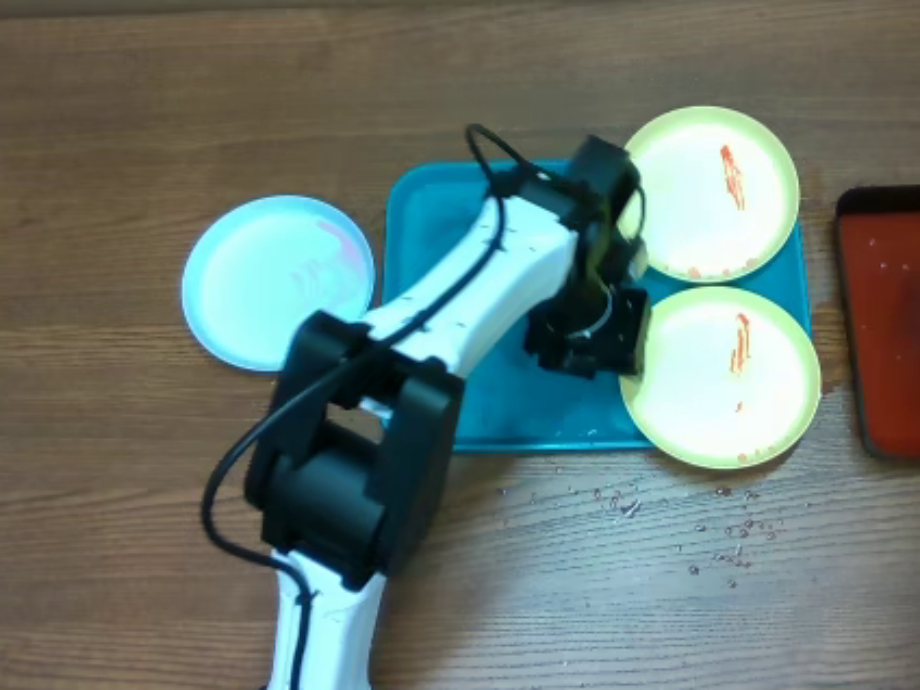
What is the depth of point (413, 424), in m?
0.50
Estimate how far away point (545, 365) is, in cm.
84.9
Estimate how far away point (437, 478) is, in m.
0.53
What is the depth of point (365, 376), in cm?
53.8
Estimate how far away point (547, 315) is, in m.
0.78
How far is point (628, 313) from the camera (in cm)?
81.7
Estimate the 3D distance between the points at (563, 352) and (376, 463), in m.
0.33
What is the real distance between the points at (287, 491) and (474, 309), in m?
0.14
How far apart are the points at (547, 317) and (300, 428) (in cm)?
30.1
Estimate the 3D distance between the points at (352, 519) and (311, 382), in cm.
7.4
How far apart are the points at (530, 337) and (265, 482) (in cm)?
34.1
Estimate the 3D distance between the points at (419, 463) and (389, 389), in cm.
5.5
